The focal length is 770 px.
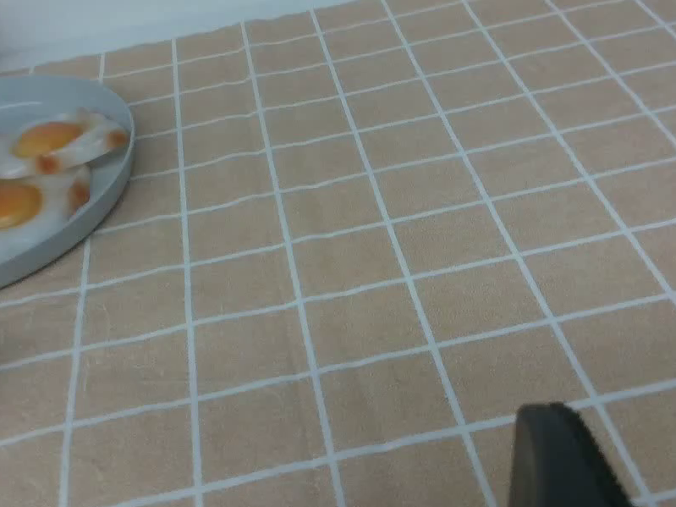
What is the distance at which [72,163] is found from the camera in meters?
0.400

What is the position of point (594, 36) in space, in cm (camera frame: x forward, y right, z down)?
(45.7, 14.9, -12.6)

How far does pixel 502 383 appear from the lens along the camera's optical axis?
0.283 metres

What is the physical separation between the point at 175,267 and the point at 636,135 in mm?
233

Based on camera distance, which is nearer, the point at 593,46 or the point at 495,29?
the point at 593,46

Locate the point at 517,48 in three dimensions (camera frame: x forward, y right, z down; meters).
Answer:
(0.460, 0.106, -0.121)

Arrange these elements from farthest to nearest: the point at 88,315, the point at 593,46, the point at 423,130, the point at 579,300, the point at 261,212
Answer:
the point at 593,46, the point at 423,130, the point at 261,212, the point at 88,315, the point at 579,300

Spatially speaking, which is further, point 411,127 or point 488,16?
point 488,16

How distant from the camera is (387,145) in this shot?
40.3 cm

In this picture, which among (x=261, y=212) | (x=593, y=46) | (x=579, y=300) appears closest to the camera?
(x=579, y=300)

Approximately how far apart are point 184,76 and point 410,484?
320 mm

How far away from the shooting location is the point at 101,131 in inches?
16.40

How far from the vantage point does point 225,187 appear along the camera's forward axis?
0.394m

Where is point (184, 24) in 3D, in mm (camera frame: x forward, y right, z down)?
(539, -107, -159)

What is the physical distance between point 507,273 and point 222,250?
5.11 inches

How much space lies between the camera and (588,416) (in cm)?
26.9

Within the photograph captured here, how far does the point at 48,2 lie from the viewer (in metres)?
0.524

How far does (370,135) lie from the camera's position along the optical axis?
0.411 m

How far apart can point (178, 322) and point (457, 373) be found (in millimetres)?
120

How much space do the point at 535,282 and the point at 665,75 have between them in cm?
17.4

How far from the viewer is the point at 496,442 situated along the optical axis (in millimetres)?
266

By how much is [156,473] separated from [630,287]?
0.197 metres

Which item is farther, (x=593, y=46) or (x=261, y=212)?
(x=593, y=46)
